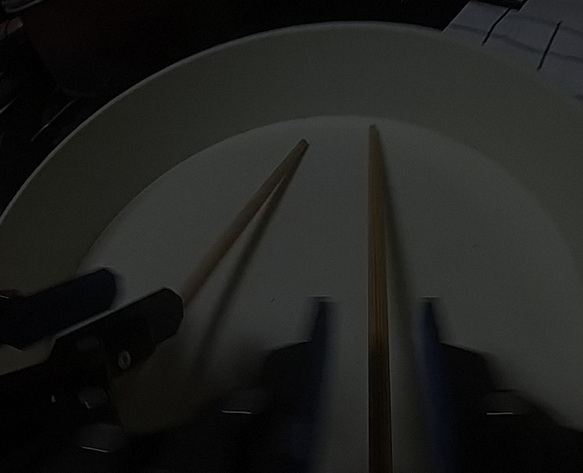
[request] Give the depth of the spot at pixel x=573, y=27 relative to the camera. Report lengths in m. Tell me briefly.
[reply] Close to 0.283 m.
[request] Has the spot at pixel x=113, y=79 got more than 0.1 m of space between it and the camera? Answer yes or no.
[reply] Yes
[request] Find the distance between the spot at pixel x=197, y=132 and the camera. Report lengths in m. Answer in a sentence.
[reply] It's 0.269 m away.
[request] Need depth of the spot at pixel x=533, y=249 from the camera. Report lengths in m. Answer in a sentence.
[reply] It's roughly 0.177 m from the lens.
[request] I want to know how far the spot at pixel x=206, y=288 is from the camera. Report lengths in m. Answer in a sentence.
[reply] It's about 0.215 m away.
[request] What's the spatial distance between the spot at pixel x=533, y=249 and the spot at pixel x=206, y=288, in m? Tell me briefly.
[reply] Straight line: 0.148 m.
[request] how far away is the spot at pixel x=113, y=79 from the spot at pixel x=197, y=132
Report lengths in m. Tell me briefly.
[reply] 0.078 m
